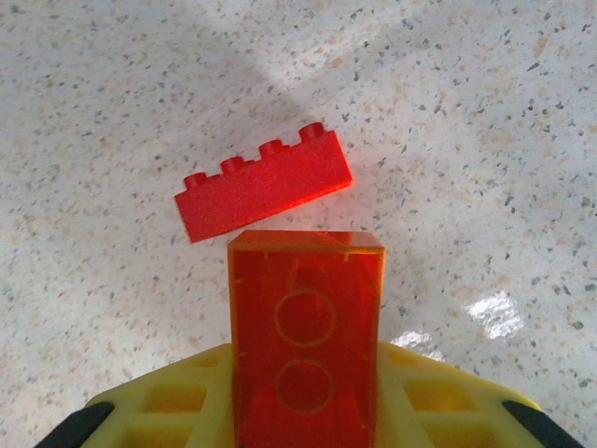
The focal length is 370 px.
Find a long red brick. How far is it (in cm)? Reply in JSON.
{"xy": [264, 192], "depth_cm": 12.9}
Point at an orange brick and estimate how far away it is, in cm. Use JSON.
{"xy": [306, 350], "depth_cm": 7.3}
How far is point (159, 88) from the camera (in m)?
0.164
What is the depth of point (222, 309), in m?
0.168
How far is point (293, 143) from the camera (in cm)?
15.6
